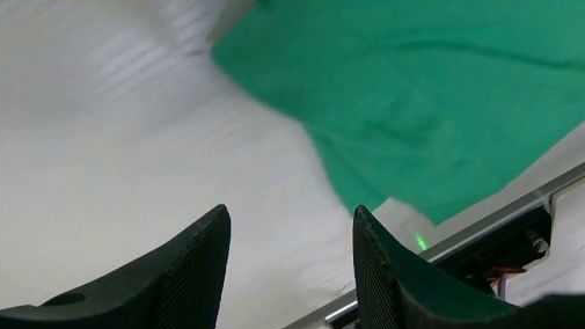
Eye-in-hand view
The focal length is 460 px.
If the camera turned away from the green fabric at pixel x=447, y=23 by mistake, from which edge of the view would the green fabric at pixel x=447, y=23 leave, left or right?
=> right
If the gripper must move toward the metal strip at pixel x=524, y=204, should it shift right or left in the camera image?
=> right
